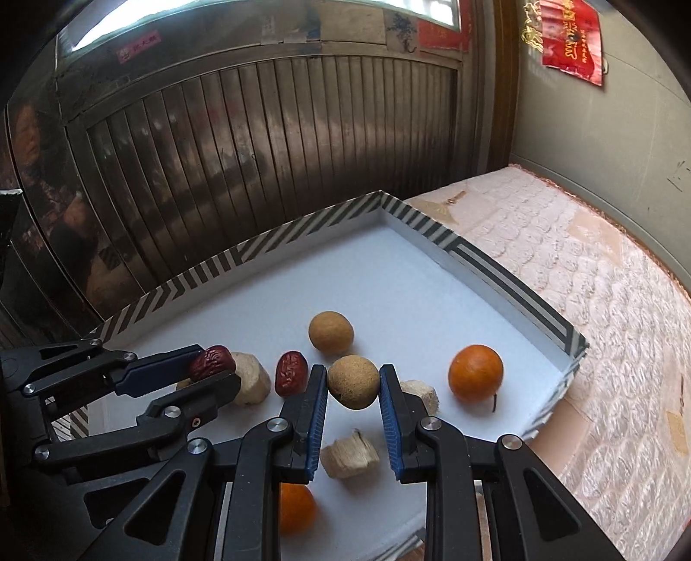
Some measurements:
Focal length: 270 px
Compute the norm of the vector from the matching tan fruit at pixel [331, 332] to the tan round fruit at pixel [353, 381].
Around 4.9 cm.
I want to know how far the matching tan fruit at pixel [331, 332] is from the camera.
Around 15.2 cm.
4.6 cm of clearance, enough for the matching tan fruit at pixel [331, 332]? (Y/N)
Y.
